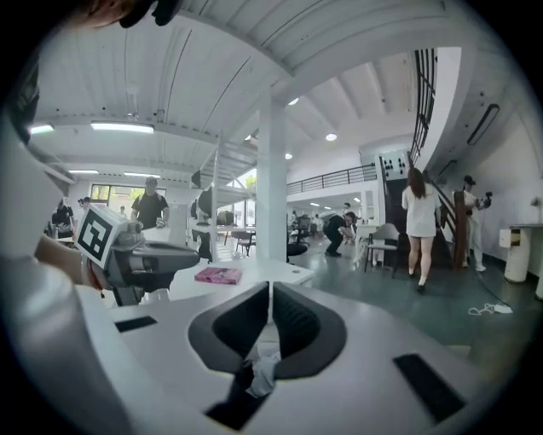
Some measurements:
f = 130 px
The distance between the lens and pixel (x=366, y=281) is 151 centimeters.
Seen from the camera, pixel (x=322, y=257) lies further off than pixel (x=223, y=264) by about 206 centimeters.
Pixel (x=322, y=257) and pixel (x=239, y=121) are 344 centimeters apart.
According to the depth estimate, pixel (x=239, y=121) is 188 centimeters from the camera.
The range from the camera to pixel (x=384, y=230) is 186 centimeters.
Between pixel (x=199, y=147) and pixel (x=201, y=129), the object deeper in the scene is pixel (x=199, y=147).
